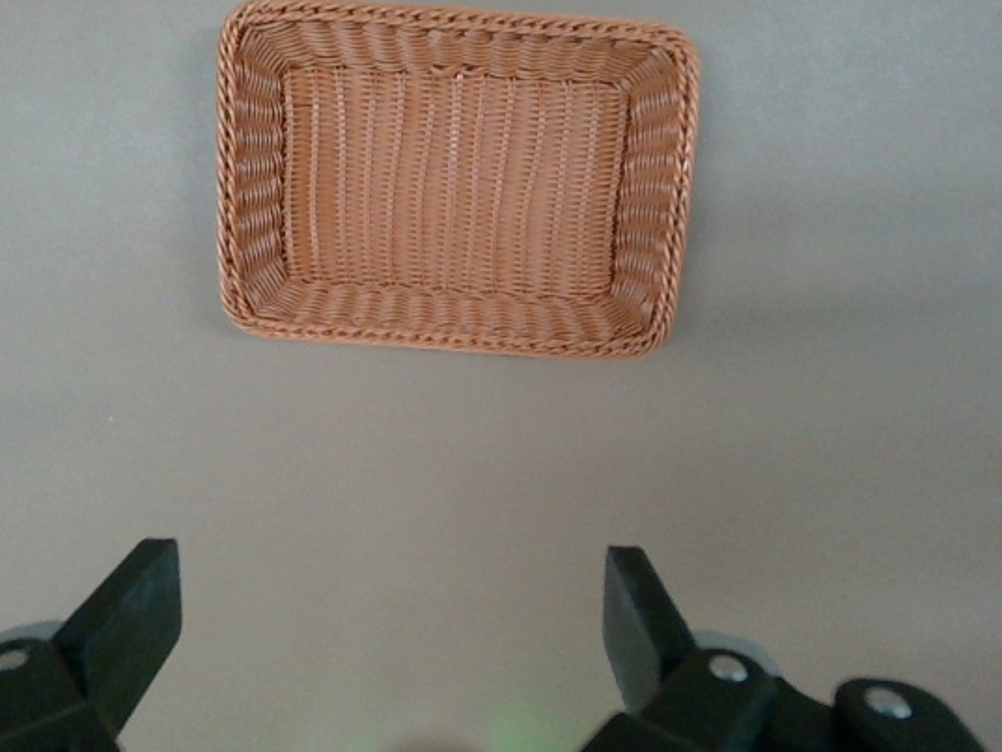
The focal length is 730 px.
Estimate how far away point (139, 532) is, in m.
0.653
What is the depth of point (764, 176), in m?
0.590
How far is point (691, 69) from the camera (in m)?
0.509
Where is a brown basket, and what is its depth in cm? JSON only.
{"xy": [446, 178], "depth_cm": 58.9}
